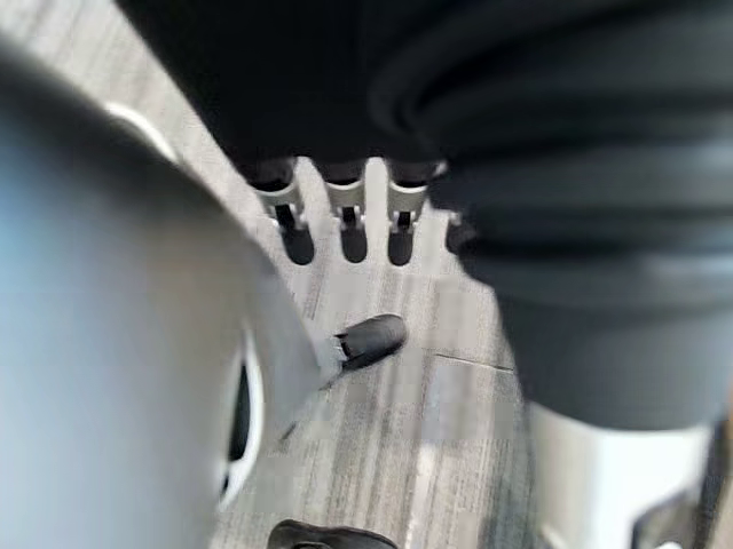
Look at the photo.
Prompt: How far into the scene is pixel (x=214, y=128), counting from the camera, in cm? Round it. Digits only.
Response: 8

Prompt: Depth to pixel (x=435, y=367), please. (Unit: cm) Round it. Digits only.
Response: 53

Prompt: Now determine: pixel (x=397, y=404) or pixel (x=53, y=53), which is farther from the camera?
Response: pixel (x=53, y=53)

